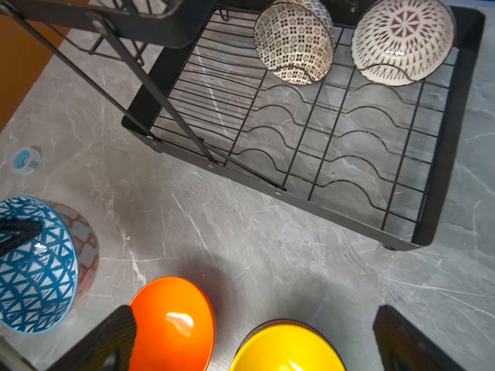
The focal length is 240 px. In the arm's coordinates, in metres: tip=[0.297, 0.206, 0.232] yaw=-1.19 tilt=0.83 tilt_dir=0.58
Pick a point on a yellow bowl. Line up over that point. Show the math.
Yellow bowl: pixel (286, 364)
Where the gripper would land: (295, 290)
Offset right in the image ~ -0.010 m
Offset up in the image ~ -0.064 m
Image right, in the arm's axes = (cos(yaw), sin(yaw)) = (cos(-1.19), sin(-1.19)) = (0.372, -0.928)
Image up, in the arm's axes = (-sin(yaw), cos(yaw)) = (0.928, 0.372)
Move = offset right * image right + offset up * image up = -0.010 * (0.372, -0.928) + (-0.064) * (0.928, 0.372) = (-0.063, -0.015) m
Goal = tip + move = (0.297, 0.206) + (-0.063, -0.015) = (0.234, 0.191) m
Distance to move = sqrt((-0.063)**2 + (-0.015)**2) = 0.065 m
Lined up already (within 0.02 m)? 0.065 >= 0.02, so no
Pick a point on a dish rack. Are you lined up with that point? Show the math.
Dish rack: pixel (345, 145)
Where the gripper would land: (295, 290)
Offset right in the image ~ 0.075 m
Offset up in the image ~ 0.177 m
Image right, in the arm's axes = (cos(yaw), sin(yaw)) = (cos(-1.19), sin(-1.19)) = (0.372, -0.928)
Image up, in the arm's axes = (-sin(yaw), cos(yaw)) = (0.928, 0.372)
Move = offset right * image right + offset up * image up = 0.075 * (0.372, -0.928) + 0.177 * (0.928, 0.372) = (0.192, -0.004) m
Goal = tip + move = (0.297, 0.206) + (0.192, -0.004) = (0.489, 0.202) m
Distance to move = sqrt(0.192**2 + (-0.004)**2) = 0.192 m
Lined up (within 0.02 m)? 0.192 >= 0.02, so no
